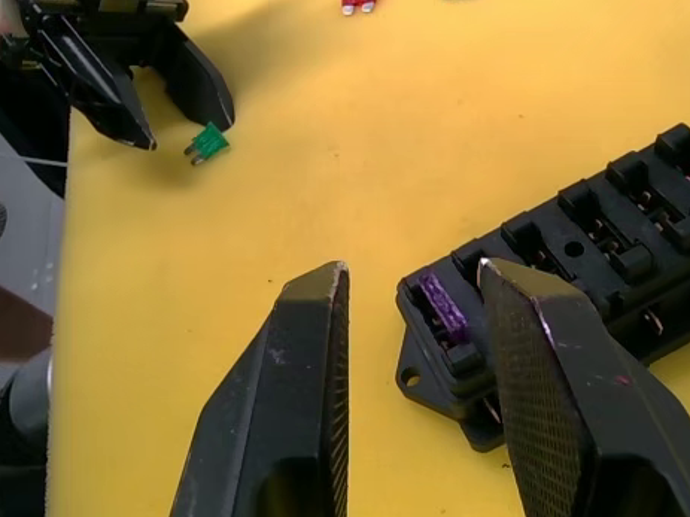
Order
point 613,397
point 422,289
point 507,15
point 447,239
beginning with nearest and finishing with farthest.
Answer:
point 613,397
point 422,289
point 447,239
point 507,15

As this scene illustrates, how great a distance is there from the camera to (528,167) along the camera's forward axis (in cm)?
20.3

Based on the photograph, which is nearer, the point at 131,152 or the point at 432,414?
the point at 432,414

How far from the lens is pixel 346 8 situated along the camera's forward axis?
290 millimetres

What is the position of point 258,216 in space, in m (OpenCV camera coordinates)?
(-0.034, -0.017, 0.233)

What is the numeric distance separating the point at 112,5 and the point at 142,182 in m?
0.083

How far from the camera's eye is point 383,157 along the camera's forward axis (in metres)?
0.228

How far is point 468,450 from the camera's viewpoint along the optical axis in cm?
16.0

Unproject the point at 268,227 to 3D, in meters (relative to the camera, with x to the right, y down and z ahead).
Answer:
(-0.029, -0.013, 0.228)

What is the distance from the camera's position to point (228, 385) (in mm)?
70

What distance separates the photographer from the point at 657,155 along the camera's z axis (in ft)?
0.529

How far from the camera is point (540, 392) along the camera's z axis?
7.4 centimetres

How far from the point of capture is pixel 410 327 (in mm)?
165

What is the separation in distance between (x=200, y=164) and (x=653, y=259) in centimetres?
18.9

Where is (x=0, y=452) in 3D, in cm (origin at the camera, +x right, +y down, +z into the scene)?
(-20.2, 11.3, 35.5)

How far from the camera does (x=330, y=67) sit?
26.9 cm

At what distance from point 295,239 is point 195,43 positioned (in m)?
0.158

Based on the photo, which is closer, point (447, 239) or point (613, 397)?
point (613, 397)

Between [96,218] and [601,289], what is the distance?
0.214 metres

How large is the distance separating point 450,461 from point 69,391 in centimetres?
14.2

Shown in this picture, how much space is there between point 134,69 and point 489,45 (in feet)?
0.638

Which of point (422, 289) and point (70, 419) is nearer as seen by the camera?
point (422, 289)

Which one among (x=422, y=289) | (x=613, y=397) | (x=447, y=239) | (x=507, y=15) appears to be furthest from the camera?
(x=507, y=15)
